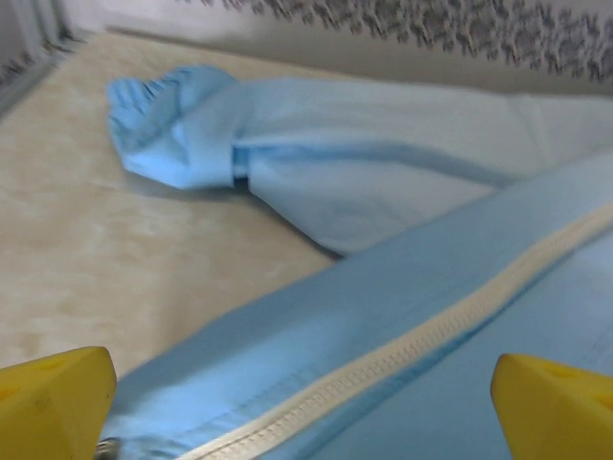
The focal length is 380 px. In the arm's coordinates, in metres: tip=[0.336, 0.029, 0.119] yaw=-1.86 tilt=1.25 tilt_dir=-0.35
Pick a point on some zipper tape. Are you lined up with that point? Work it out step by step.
Zipper tape: at (252, 440)
Where the gripper would land if lowered straight down: (278, 429)
Offset right in the picture ≈ -0.009 m
Offset up in the picture ≈ -0.003 m
Picture right, in the arm's axes = (cos(yaw), sin(yaw)) = (cos(-1.86), sin(-1.86)) = (-0.285, -0.958)
Picture up, in the arm's axes = (-sin(yaw), cos(yaw)) = (0.958, -0.285)
Move = offset right × picture right + offset up × picture up = -0.009 × (-0.285, -0.958) + (-0.003) × (0.958, -0.285) = (0.000, 0.009) m
Goal = tip + move = (0.336, 0.029) + (0.000, 0.009) = (0.336, 0.038) m
Length of the move = √(0.000² + 0.009²) = 0.009 m
Lined up (within 0.02 m)? 0.009 < 0.02, so yes
